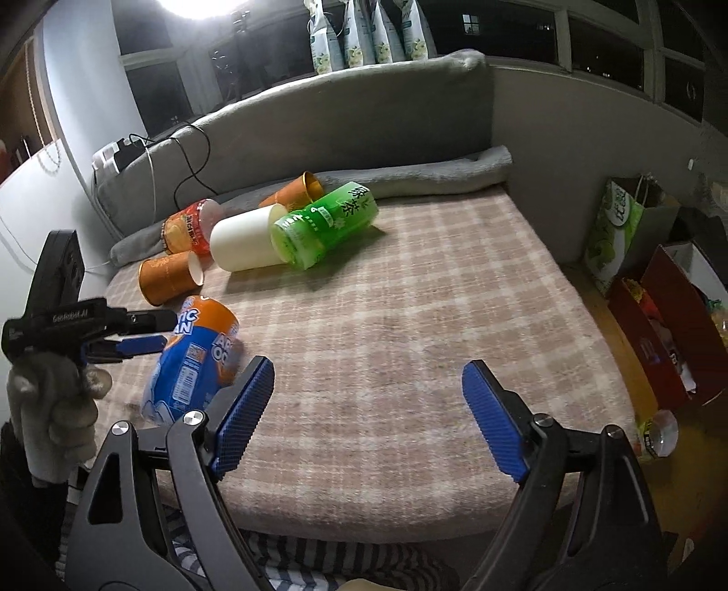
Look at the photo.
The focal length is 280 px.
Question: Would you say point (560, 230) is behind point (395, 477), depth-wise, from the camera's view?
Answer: yes

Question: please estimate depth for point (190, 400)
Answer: 6.7 in

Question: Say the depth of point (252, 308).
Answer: 11.8 in

